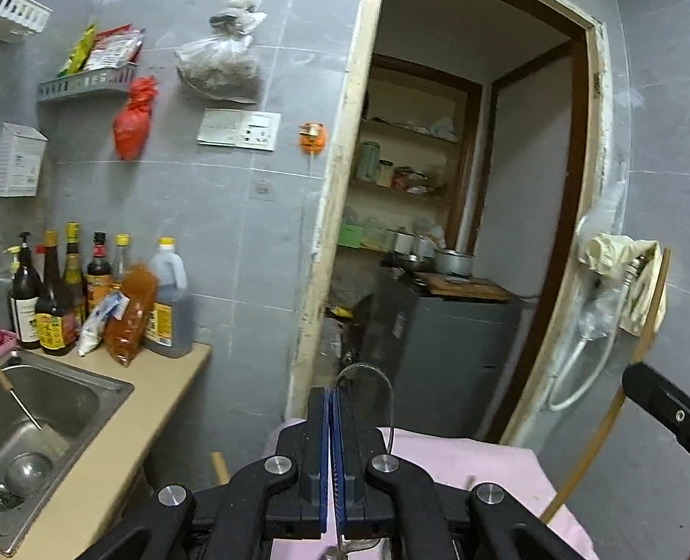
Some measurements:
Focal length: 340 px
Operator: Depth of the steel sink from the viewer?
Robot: approx. 46.8 cm
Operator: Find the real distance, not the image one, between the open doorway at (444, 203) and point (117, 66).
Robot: approx. 191.0 cm
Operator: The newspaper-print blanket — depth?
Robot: I can't answer that: there isn't a newspaper-print blanket in the photo.
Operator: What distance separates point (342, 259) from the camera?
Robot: approx. 206.9 cm
